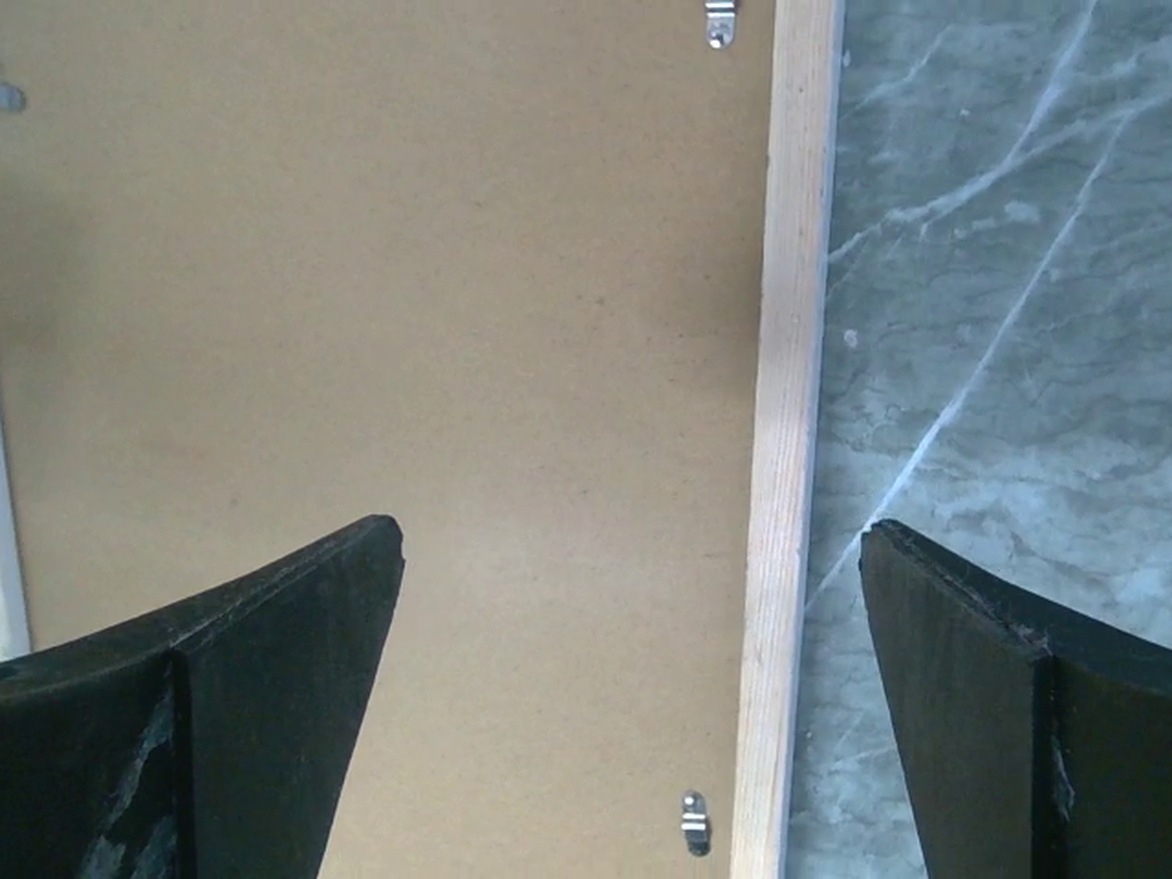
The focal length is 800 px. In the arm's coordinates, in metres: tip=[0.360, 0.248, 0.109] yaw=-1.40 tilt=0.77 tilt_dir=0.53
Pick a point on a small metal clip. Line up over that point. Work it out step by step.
Small metal clip: pixel (693, 823)
Going straight down, the gripper lands at: (746, 451)
Offset right in the image ≈ -0.016 m
Offset up in the image ≈ -0.127 m
Image right, in the arm's axes = (cos(yaw), sin(yaw)) = (cos(-1.40), sin(-1.40)) = (0.170, -0.985)
Image up, in the arm's axes = (-sin(yaw), cos(yaw)) = (0.985, 0.170)
Move = offset right · image right + offset up · image up = -0.016 · (0.170, -0.985) + (-0.127) · (0.985, 0.170) = (-0.128, -0.006) m
Target = tip + move = (0.360, 0.248) + (-0.128, -0.006) = (0.232, 0.242) m
Length of the move = √((-0.128)² + (-0.006)²) = 0.128 m
Lined up already (within 0.02 m)? 0.128 ≥ 0.02, so no
